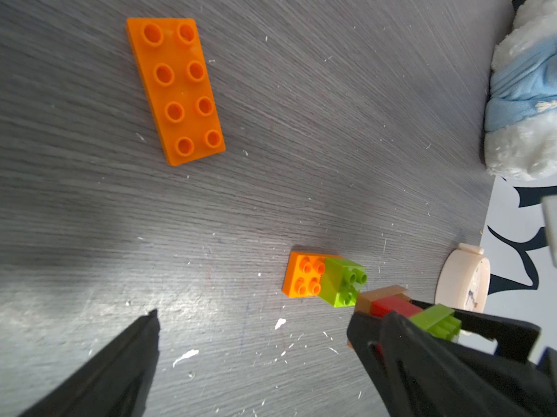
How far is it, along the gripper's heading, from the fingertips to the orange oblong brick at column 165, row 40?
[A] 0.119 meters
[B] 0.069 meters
[B]
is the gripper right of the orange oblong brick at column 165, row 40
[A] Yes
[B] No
[A]
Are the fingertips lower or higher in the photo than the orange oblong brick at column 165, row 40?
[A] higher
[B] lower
[B]
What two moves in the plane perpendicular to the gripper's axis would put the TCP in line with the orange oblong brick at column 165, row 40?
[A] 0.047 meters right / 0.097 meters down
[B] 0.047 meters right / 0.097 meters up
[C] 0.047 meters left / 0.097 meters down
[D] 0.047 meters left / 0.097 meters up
[D]
